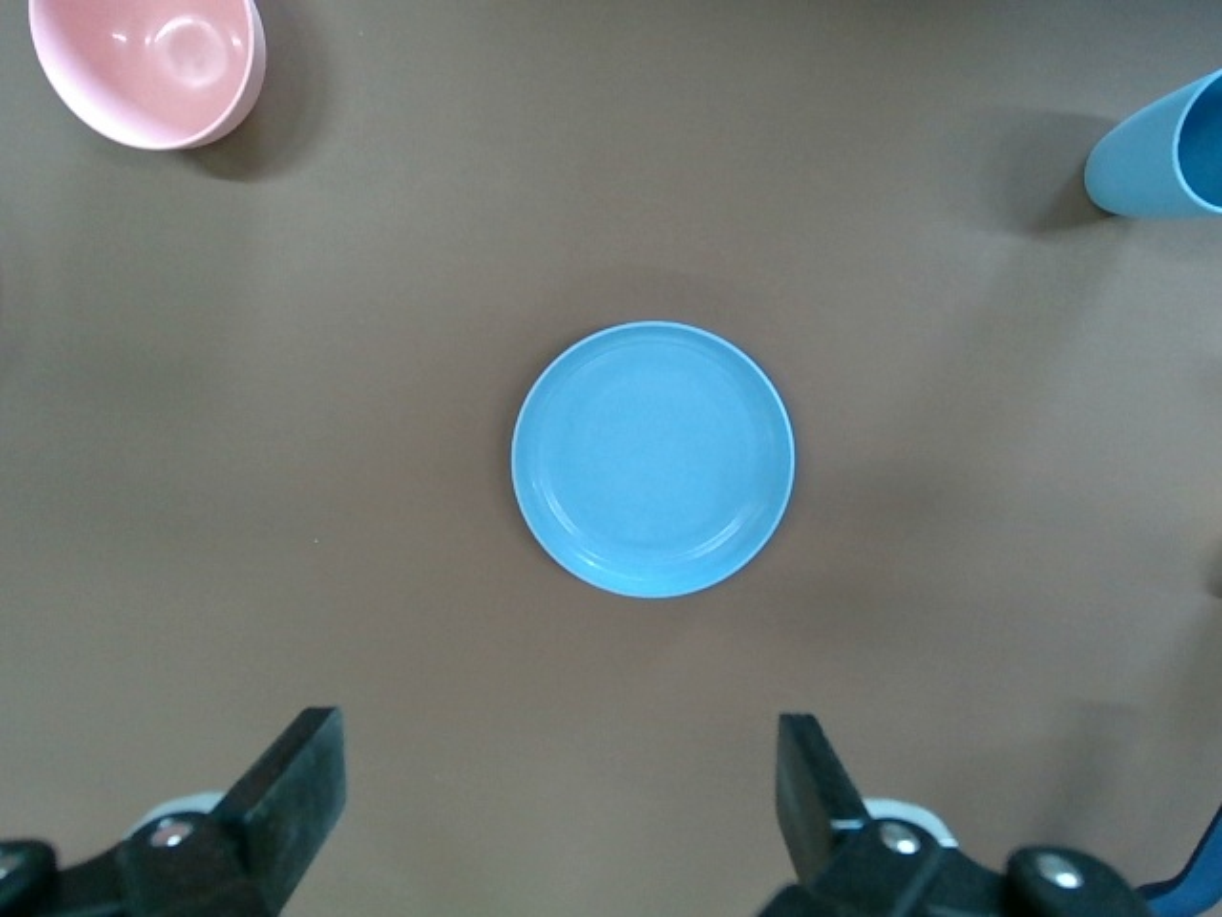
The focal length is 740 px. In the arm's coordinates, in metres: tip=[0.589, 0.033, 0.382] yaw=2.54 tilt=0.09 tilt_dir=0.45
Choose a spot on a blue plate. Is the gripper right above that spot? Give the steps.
Blue plate: at (652, 438)
Going straight down, the gripper lands at: (618, 443)
Offset right in the picture ≈ 0.025 m
Offset up in the picture ≈ 0.004 m
Picture right, in the arm's axes = (cos(yaw), sin(yaw)) = (cos(2.54), sin(2.54)) = (-0.824, 0.566)
Picture up, in the arm's axes = (-sin(yaw), cos(yaw)) = (-0.566, -0.824)
Move = offset right · picture right + offset up · picture up = 0.025 · (-0.824, 0.566) + 0.004 · (-0.566, -0.824) = (-0.023, 0.011) m
Goal = tip + move = (0.589, 0.033) + (-0.023, 0.011) = (0.566, 0.044) m
Distance to move = √((-0.023)² + 0.011²) = 0.025 m
Lined up (within 0.02 m)? 0.025 ≥ 0.02, so no
